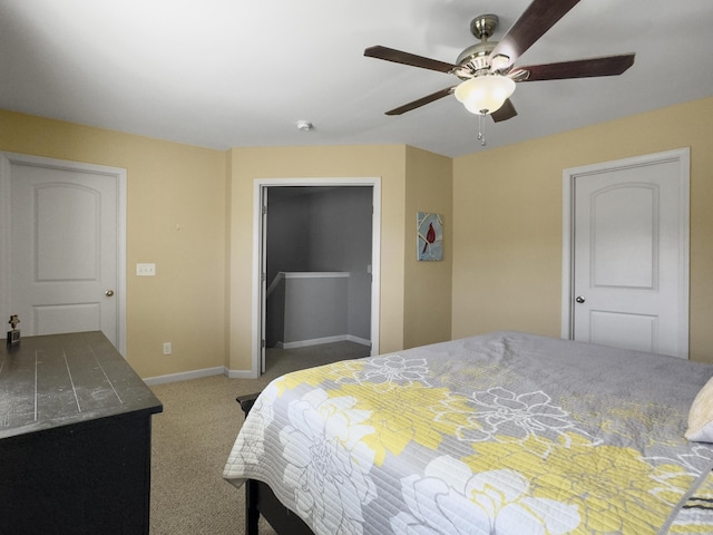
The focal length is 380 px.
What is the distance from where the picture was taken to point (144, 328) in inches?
135

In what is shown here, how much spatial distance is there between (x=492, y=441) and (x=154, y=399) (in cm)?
94

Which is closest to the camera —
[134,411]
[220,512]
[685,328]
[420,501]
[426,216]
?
[420,501]

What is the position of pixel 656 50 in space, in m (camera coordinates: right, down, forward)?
(1.62, -1.17, 2.04)

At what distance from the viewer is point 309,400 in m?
1.25

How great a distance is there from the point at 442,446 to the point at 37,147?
366 centimetres

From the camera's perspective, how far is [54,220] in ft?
10.1

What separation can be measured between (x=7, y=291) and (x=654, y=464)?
3897 mm

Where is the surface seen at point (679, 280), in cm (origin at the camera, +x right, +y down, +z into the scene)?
(228, 9, 267)

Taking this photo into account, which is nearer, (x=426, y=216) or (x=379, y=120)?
(x=379, y=120)

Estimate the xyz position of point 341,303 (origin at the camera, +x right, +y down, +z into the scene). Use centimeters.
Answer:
(-23, 55, 568)

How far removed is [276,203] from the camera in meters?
6.95

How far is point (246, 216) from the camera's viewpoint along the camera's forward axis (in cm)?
370

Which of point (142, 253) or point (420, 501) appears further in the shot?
point (142, 253)

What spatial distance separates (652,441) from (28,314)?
3909 millimetres

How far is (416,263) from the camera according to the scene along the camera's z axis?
12.3ft

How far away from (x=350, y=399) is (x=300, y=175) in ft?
9.30

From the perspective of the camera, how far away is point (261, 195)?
3730mm

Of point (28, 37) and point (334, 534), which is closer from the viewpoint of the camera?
point (334, 534)

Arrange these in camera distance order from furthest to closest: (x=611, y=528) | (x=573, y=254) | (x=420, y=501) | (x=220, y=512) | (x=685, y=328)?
(x=573, y=254) > (x=685, y=328) > (x=220, y=512) > (x=420, y=501) > (x=611, y=528)

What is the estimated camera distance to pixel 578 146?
3164 millimetres

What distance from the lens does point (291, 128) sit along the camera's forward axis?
321 centimetres

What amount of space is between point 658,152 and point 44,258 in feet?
15.7
